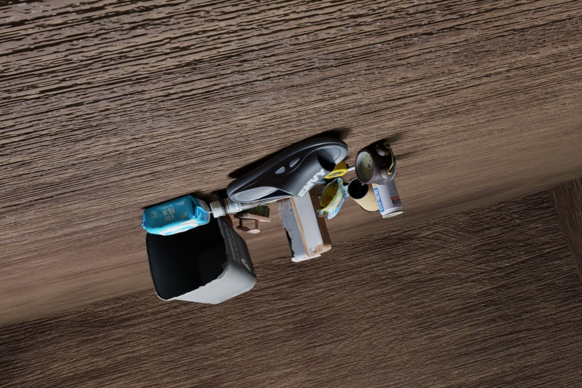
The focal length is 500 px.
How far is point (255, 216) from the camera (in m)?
1.240
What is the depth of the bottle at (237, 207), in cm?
111.9
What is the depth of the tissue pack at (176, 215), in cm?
110.7
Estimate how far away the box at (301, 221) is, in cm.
131.6
